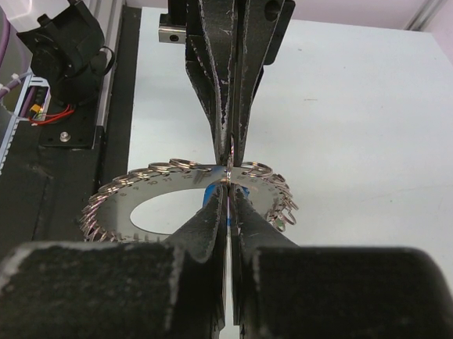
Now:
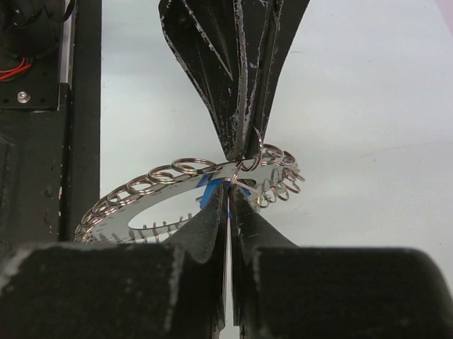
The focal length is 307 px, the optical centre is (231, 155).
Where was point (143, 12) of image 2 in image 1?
[172, 67]
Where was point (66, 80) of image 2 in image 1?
[101, 124]
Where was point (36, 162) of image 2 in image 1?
[69, 193]
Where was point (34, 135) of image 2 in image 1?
[70, 169]
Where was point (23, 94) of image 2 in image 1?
[65, 134]
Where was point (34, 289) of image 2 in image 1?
on the gripper
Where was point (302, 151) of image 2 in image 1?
[316, 191]
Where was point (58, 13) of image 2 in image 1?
[100, 69]
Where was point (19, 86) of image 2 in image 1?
[62, 127]
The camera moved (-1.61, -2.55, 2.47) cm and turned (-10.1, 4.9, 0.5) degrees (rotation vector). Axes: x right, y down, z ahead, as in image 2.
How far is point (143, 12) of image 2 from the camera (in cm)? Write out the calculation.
In image 1: (172, 67)
Lens distortion: small
Without the rotation = (172, 67) rotated by (10.1, -4.9, -0.5) degrees = (138, 3)
Shift in y = 3 - 12 = -9 px, too small to triangulate
Depth by eye ≈ 48.6 cm
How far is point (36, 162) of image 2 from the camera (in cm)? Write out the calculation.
In image 1: (69, 193)
Lens distortion: small
Without the rotation = (69, 193) rotated by (10.1, -4.9, -0.5) degrees = (35, 141)
Shift in y = 141 - 162 = -21 px
Pixels from centre = 141 - 155 = -14 px
Depth = (focal length * move down - pixels from centre * move ahead) / shift = (307 * (-2.55) - (-14) * 2.47) / (-21) = (-782.85 - (-34.58)) / (-21) = -748.27 / (-21) = 35.6 cm
